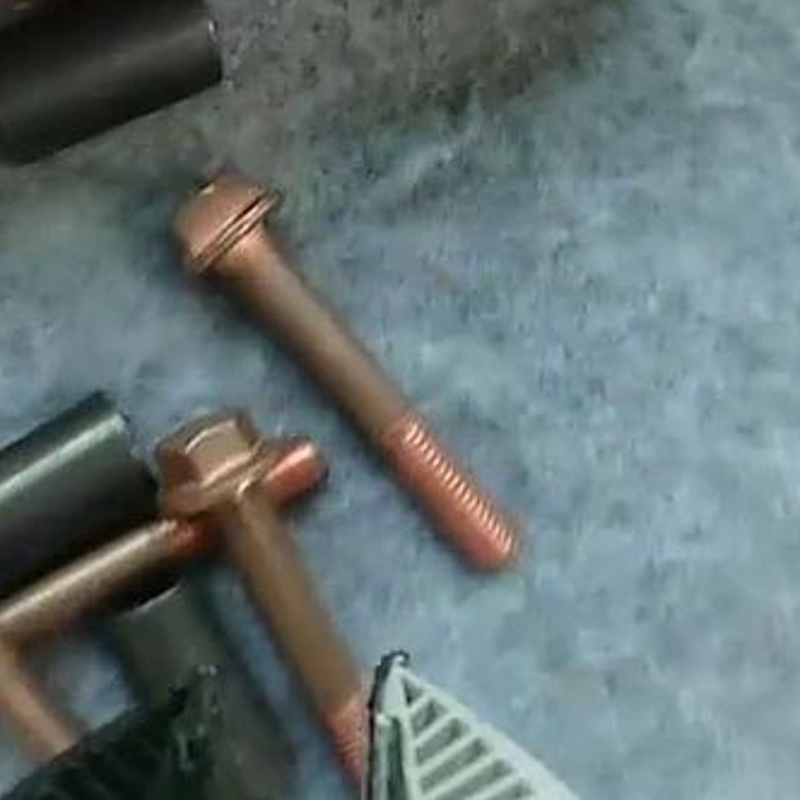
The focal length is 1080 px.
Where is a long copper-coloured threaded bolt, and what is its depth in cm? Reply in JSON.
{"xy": [227, 242], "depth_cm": 16.8}
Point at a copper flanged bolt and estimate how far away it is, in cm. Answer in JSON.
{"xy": [215, 463], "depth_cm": 16.2}
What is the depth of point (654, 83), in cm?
18.5
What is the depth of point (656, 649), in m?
0.188
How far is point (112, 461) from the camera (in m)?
0.165
